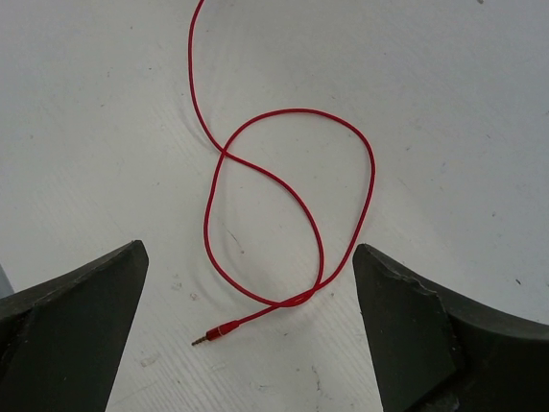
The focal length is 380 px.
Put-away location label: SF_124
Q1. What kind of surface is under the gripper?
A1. It is a pale, whitish flat surface with small scuffs and dark specks.

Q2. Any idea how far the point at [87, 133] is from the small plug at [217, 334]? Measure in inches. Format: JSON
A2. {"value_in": 8.0}

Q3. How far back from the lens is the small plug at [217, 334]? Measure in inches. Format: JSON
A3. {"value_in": 10.1}

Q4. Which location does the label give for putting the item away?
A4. The label gives the location as SF_124.

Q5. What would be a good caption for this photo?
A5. A red audio cable lies in a loose loop on a pale surface between two dark gripper fingers.

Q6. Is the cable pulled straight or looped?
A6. Looped over itself

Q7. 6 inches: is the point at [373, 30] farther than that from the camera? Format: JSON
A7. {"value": true}

